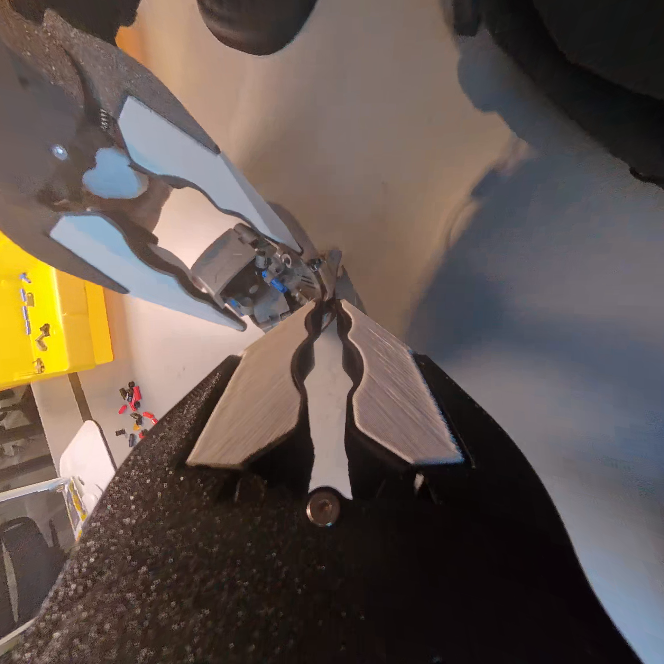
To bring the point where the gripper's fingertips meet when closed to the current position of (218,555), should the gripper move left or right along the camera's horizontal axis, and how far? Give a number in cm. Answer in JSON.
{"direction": "left", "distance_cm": 1.9}

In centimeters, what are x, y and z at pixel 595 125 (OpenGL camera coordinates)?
(12.0, 9.4, -12.7)

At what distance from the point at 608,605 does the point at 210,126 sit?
42.2cm

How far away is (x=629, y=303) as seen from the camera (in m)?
0.13

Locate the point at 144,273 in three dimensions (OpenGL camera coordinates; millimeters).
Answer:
(-101, 31, -150)

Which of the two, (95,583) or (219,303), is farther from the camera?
(219,303)

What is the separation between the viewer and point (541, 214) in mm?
144

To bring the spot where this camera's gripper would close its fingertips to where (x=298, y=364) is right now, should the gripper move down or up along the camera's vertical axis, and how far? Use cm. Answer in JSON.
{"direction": "down", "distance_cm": 2.5}

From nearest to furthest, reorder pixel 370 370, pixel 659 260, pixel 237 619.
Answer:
1. pixel 237 619
2. pixel 370 370
3. pixel 659 260

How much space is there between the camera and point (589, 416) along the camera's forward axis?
0.14 metres

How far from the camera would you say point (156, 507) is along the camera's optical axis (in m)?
0.06

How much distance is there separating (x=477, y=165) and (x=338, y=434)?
7.59 inches

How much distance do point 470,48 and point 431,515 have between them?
22.5 centimetres

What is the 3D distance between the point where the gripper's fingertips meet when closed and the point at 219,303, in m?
0.06

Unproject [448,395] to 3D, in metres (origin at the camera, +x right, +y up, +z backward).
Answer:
(0.034, -0.019, -0.082)

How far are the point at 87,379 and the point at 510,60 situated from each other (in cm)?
54.5

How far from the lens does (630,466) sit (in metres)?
0.13

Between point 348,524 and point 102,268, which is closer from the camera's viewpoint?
point 348,524

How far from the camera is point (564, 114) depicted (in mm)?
137

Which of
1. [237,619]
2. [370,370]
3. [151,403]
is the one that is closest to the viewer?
[237,619]

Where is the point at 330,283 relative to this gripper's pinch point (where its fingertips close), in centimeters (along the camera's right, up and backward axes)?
(-0.1, 1.3, -0.6)

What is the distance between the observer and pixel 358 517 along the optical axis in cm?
5.1

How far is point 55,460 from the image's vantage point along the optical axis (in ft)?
1.51

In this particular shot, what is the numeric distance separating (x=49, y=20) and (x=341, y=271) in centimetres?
16.8

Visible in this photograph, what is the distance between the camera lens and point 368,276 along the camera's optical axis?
19.0 centimetres

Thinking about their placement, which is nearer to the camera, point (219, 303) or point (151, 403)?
point (219, 303)

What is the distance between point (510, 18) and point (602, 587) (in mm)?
282
